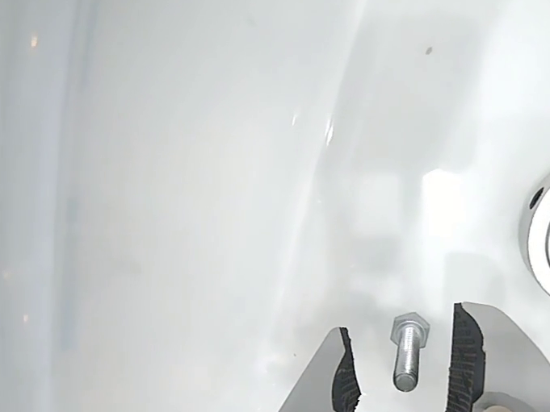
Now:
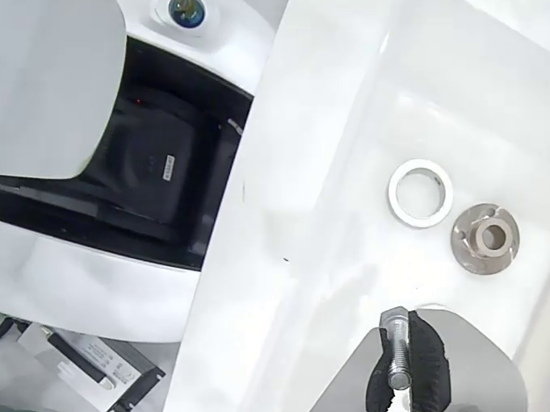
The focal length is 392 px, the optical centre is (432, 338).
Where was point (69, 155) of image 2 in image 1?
out of view
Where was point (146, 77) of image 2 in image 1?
out of view
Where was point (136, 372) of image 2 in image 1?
hidden
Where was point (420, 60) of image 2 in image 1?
out of view
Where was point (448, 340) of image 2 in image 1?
moved
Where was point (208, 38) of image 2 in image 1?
out of view
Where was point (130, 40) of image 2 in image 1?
out of view
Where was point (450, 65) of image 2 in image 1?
out of view
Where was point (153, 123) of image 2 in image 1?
out of view
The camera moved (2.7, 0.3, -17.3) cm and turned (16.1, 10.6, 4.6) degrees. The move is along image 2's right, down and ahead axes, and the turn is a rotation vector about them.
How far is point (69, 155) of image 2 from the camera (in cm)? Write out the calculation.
Same point in image 1: out of view, so can't triangulate
Estimated depth ≈ 27.1 cm
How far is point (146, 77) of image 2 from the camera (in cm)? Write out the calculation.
Same point in image 1: out of view, so can't triangulate
Estimated depth ≈ 54.9 cm
